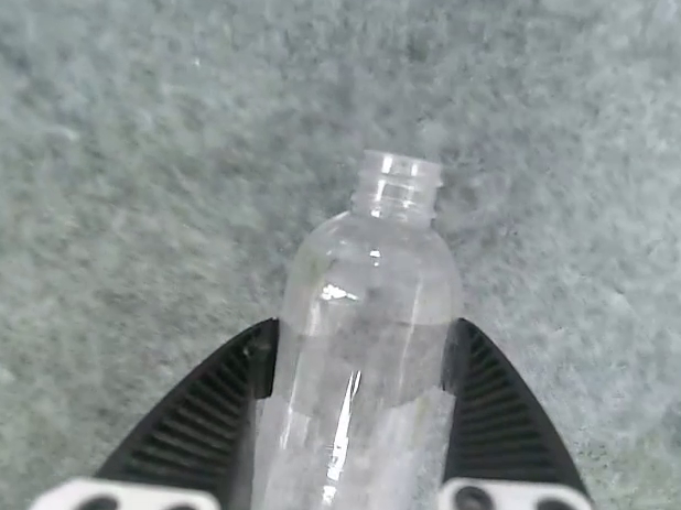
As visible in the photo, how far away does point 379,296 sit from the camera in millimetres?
133

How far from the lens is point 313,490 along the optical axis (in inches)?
5.64

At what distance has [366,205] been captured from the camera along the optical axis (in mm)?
133

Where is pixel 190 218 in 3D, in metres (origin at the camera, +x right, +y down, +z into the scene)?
(-0.040, -0.010, 0.134)

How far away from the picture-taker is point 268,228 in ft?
0.453

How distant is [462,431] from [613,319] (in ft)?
0.310

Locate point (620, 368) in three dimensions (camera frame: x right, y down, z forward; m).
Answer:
(0.093, 0.038, 0.168)

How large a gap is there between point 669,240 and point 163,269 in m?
0.154

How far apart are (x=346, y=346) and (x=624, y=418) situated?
0.108 meters

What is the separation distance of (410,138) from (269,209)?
44 mm

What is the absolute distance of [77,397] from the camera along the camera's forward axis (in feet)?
0.464

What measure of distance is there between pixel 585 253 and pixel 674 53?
6.3cm

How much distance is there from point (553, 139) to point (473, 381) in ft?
0.257

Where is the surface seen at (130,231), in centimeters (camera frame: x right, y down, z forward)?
(-5.6, -0.6, 13.3)

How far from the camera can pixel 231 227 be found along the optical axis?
0.448ft

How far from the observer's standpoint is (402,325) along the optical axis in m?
0.135

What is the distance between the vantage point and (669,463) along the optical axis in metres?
0.182

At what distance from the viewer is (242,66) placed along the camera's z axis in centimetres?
12.8
